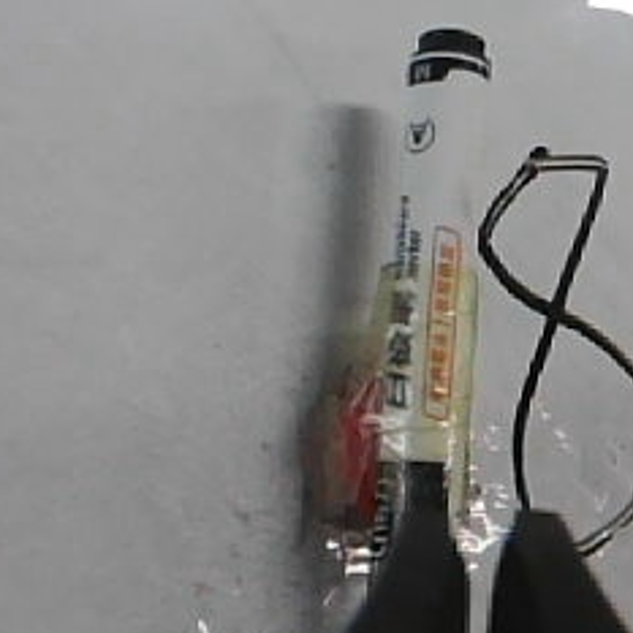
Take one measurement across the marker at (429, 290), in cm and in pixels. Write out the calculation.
True size ≈ 1.5 cm
Edges: (386, 289), (473, 293)
Size in the image = sqrt((473 - 386)^2 + (293 - 289)^2) = 87 px
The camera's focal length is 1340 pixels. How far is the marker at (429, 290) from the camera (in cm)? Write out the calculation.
Depth = focal length * true size / size in the image = 1340 * 1.5 / 87 = 23.1 cm
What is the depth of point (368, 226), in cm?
25.9
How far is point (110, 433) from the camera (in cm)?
21.7
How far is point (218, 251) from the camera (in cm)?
23.6
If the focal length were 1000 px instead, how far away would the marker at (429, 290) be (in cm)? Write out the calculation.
Depth = focal length * true size / size in the image = 1000 * 1.5 / 87 = 17.2 cm
